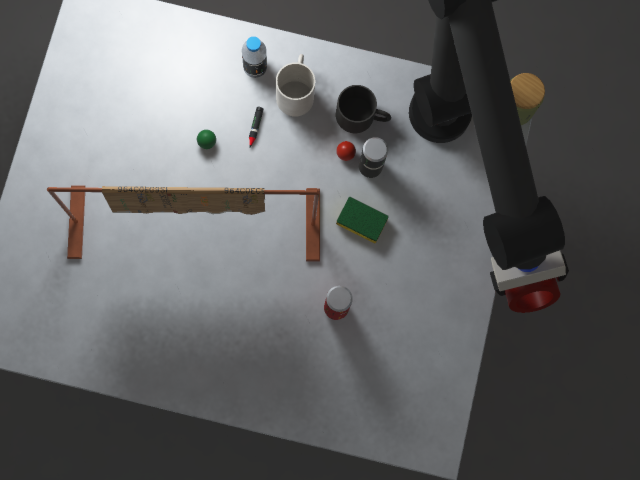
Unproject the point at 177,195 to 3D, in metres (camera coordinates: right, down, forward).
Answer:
(-0.271, -0.085, 2.038)

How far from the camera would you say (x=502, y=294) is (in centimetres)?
213.1

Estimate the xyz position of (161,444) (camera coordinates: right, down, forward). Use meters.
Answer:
(-0.423, 0.546, 2.861)

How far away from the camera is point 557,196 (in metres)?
3.04

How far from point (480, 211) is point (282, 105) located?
489mm

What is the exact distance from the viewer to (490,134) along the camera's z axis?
74.89 inches

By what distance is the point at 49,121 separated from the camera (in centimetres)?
234.5

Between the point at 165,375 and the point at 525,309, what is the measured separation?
29.81 inches

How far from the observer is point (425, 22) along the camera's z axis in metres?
3.14

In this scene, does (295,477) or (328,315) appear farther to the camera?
(295,477)

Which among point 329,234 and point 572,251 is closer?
point 329,234

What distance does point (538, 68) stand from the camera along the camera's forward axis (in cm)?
311.8

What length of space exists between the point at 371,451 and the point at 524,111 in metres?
0.79

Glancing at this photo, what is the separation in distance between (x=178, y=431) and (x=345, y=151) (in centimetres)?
99.7

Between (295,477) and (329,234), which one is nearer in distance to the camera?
(329,234)

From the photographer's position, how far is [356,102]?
2.37 metres

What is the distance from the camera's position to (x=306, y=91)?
237.6 cm
